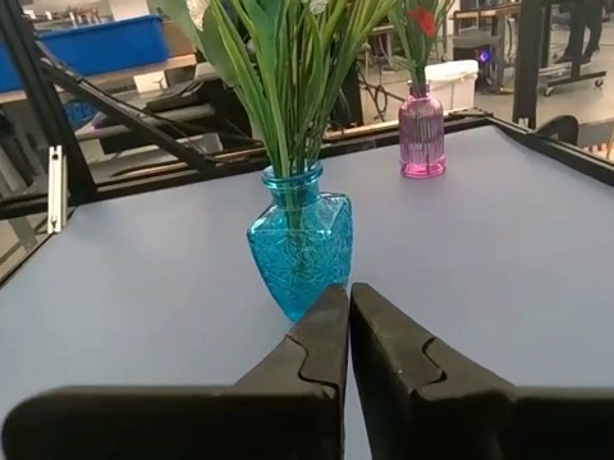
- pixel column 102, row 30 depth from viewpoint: 197.2 centimetres
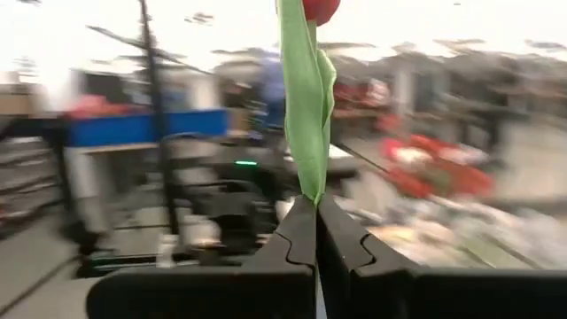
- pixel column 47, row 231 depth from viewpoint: 294.3 centimetres
